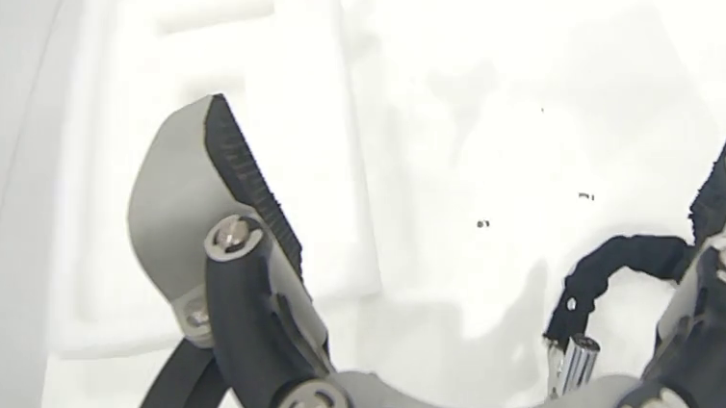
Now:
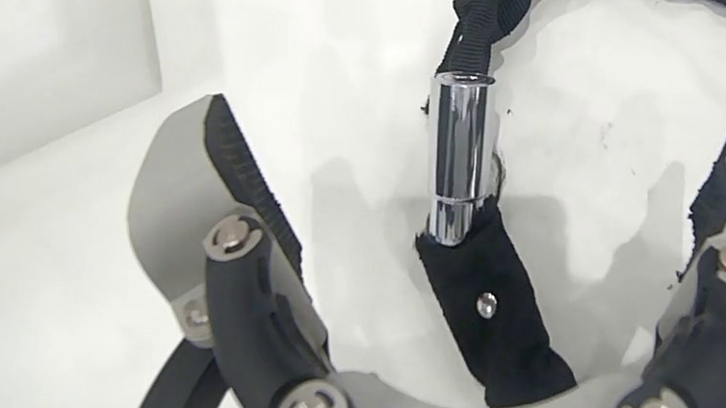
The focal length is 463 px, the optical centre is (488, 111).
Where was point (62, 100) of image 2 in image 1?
[336, 298]
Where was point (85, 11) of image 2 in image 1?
[357, 246]
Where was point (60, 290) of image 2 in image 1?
out of view
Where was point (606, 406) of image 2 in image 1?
on the gripper
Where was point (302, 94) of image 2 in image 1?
[471, 309]
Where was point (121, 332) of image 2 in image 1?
out of view
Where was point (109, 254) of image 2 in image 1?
hidden
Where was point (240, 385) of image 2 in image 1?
on the gripper
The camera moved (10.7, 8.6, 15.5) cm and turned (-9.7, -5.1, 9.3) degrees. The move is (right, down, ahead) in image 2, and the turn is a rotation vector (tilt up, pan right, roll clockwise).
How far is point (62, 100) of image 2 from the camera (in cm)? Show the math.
Match in image 1: (336, 298)
Lens distortion: too large to triangulate
Depth by eye: about 16.7 cm
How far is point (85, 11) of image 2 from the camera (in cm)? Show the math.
Match in image 1: (357, 246)
Lens distortion: too large to triangulate
Depth by eye: about 16.9 cm
